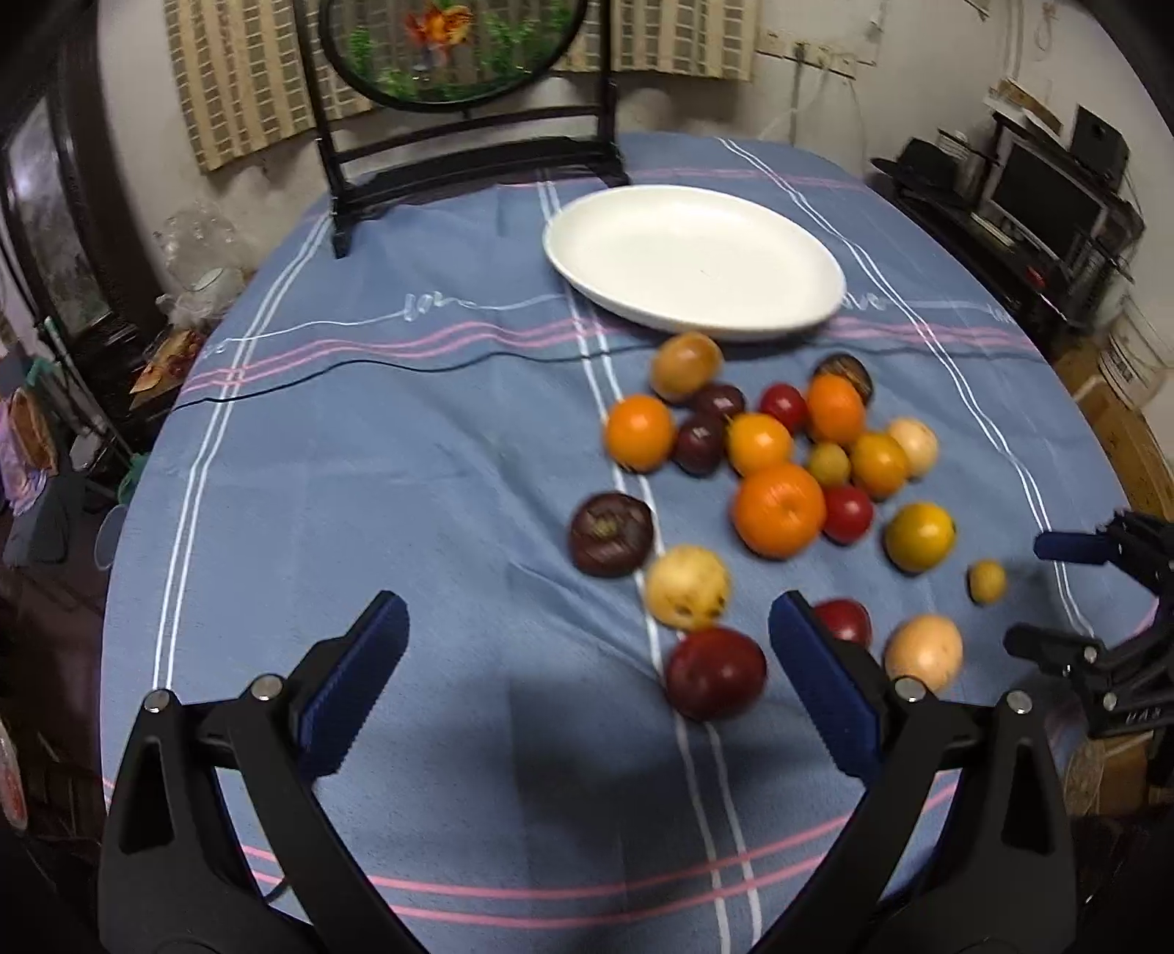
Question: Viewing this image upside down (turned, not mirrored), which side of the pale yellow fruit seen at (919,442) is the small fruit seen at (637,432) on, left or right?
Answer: Right

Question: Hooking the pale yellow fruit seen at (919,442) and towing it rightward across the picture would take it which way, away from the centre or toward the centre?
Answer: Away from the centre

